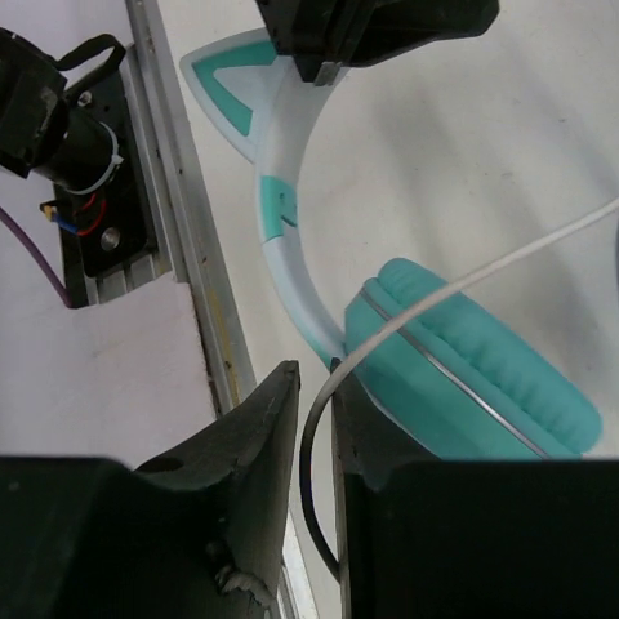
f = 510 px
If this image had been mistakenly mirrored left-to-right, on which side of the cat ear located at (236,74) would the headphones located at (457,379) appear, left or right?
left
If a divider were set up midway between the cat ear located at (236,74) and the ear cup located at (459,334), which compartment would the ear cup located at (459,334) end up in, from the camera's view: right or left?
right
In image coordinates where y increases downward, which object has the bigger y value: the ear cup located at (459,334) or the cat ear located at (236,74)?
the ear cup
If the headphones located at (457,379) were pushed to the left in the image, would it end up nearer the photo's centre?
yes
